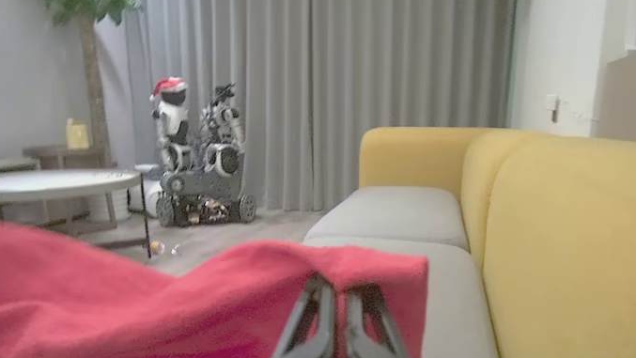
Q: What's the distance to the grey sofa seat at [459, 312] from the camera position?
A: I'd say 90 cm.
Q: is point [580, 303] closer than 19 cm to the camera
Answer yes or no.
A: no
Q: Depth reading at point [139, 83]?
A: It's roughly 397 cm from the lens.
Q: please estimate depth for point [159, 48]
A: 391 cm or so.
